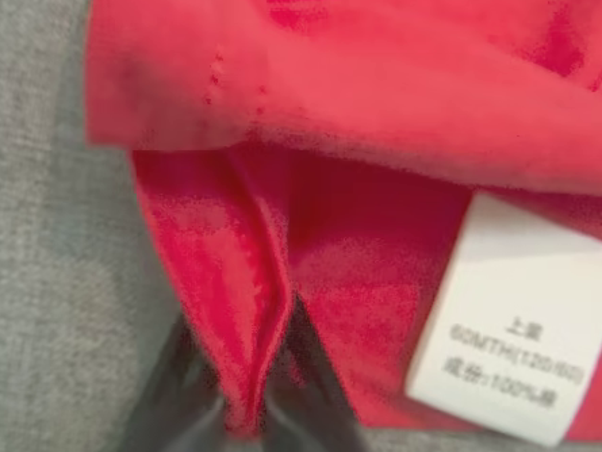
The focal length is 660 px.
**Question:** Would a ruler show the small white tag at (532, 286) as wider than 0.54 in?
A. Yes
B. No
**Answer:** A.

